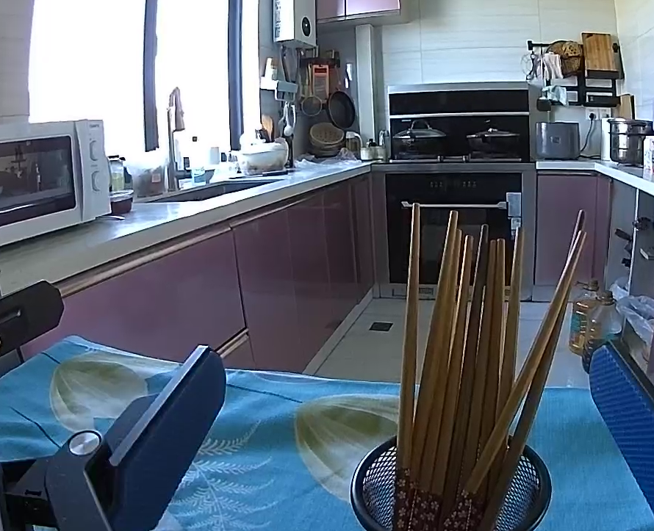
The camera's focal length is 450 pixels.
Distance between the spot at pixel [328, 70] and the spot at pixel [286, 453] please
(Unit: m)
Estimated: 2.78 m.
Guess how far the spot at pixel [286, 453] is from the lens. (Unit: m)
That's 0.34 m.
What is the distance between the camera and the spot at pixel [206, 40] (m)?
It's about 2.08 m away.
